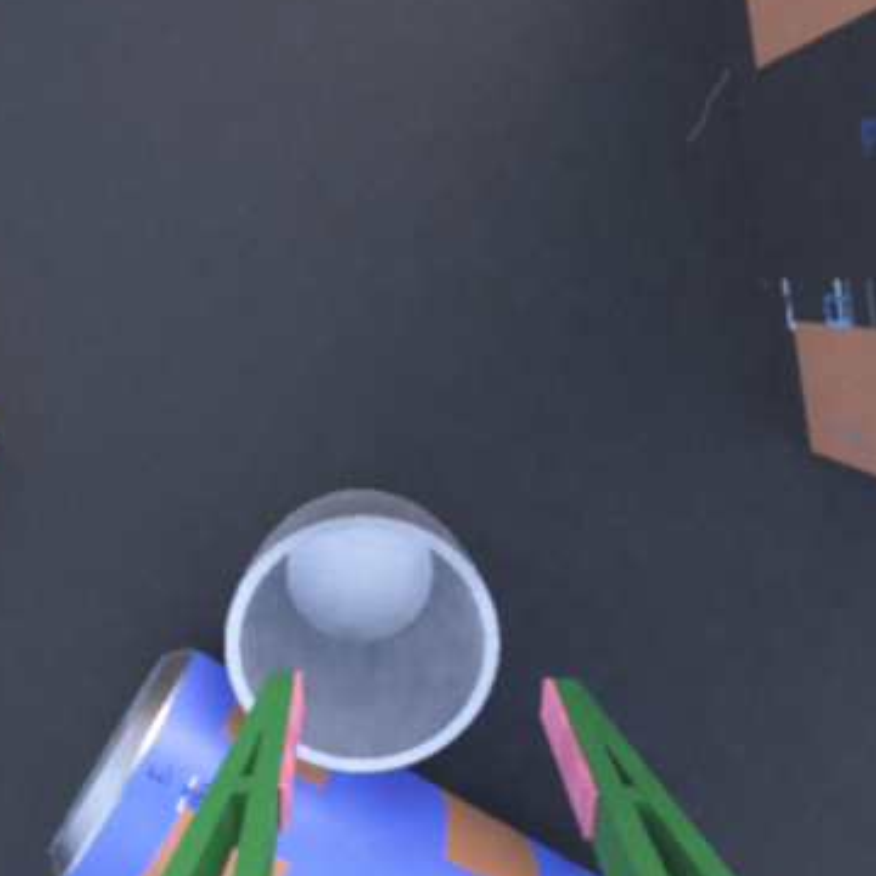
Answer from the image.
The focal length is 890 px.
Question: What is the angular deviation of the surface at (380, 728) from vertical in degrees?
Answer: 3

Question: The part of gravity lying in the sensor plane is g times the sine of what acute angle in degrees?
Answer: 12

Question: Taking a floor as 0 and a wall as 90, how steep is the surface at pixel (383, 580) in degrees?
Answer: 0

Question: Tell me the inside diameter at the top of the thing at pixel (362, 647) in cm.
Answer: 4.6

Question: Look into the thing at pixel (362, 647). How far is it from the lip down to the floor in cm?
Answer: 4.3

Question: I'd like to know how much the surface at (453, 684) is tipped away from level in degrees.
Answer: 87

